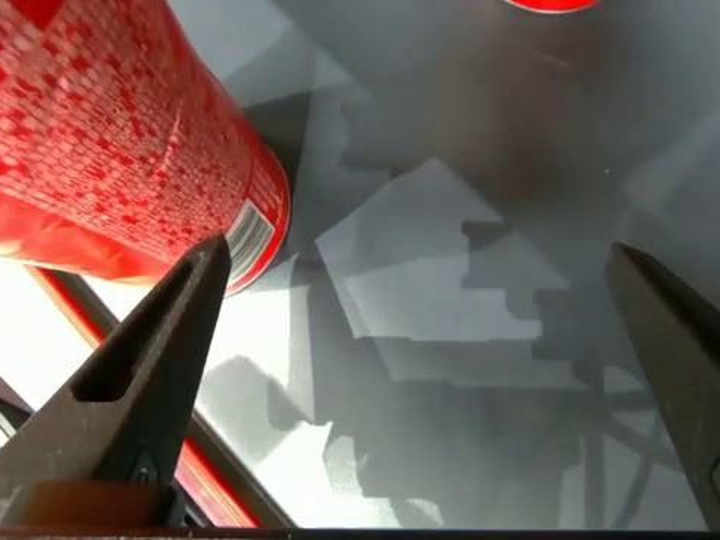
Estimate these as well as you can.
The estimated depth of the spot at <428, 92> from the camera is 0.200m.
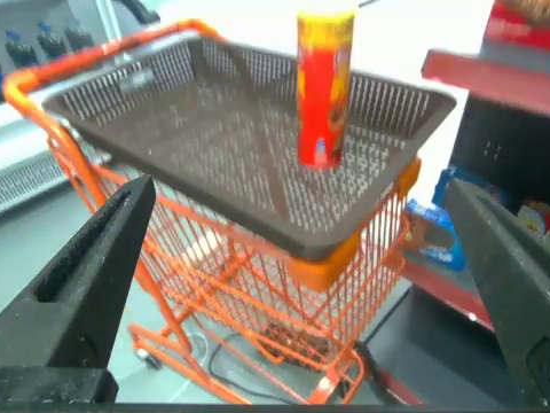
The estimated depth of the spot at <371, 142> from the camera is 0.578m.
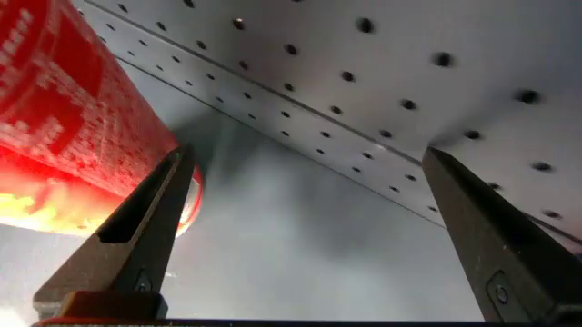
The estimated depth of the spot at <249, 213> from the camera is 0.210m.
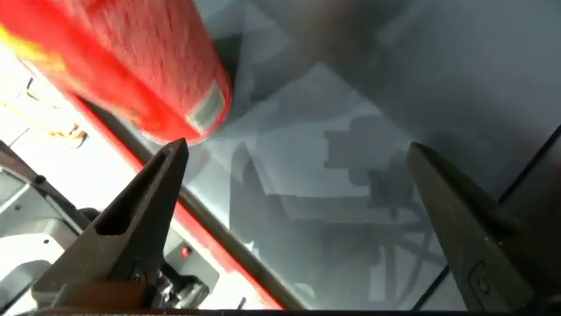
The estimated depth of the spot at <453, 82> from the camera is 0.206m.
